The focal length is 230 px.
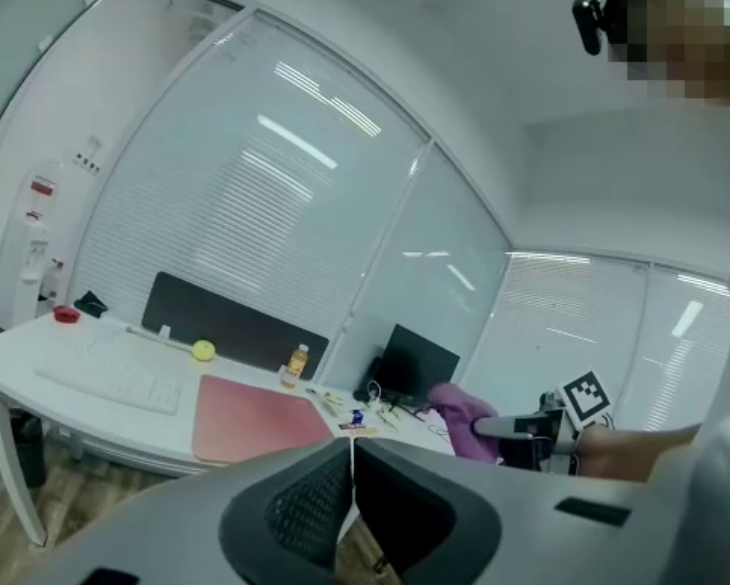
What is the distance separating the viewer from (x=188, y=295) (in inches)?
28.37

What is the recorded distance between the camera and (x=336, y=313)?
109.0 cm

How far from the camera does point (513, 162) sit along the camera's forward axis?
1.839 metres

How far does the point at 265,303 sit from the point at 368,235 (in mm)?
591

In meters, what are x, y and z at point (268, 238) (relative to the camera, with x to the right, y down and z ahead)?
(-0.393, -0.231, 0.894)

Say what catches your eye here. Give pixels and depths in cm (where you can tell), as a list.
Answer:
- purple cloth (455, 405): 30.6 cm
- white table (55, 395)
- keyboard (115, 383)

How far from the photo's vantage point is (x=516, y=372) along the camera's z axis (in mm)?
1465

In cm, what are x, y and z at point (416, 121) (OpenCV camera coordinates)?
(31.2, -103.7, 123.6)

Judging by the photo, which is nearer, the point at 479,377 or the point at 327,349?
the point at 327,349

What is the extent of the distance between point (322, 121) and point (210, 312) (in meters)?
0.978

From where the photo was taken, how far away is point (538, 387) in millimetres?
1298

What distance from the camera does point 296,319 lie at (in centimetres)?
98.7

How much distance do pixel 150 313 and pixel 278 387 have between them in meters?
0.577

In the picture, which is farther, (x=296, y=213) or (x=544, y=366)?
(x=544, y=366)

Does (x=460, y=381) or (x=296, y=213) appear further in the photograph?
(x=460, y=381)

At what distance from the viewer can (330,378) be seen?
1099mm

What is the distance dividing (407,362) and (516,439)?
36.57 inches

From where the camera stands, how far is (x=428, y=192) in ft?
4.391
